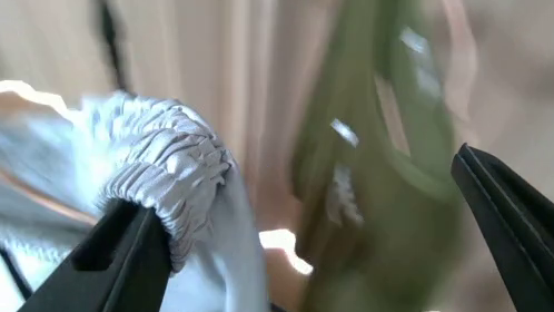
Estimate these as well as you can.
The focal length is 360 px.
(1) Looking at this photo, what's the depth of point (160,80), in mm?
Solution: about 874 millimetres
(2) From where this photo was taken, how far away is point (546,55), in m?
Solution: about 0.468 metres
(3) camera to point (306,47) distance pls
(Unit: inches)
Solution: about 26.1 inches
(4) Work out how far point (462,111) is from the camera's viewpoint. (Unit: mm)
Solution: about 586 millimetres
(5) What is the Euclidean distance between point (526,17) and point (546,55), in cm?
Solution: about 6.4 centimetres
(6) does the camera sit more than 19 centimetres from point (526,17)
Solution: yes
